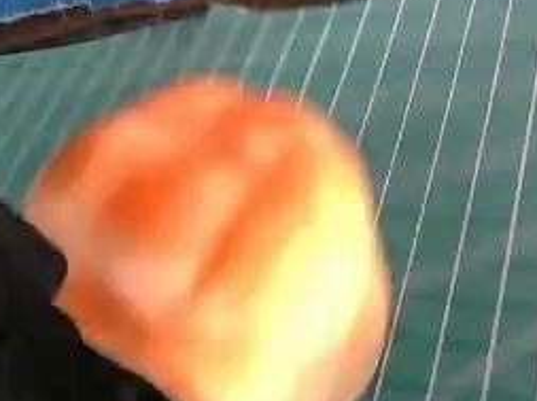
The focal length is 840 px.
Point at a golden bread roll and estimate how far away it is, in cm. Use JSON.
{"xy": [206, 211], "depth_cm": 13.8}
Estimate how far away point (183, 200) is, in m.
0.139
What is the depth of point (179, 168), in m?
0.145
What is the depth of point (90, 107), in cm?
24.1
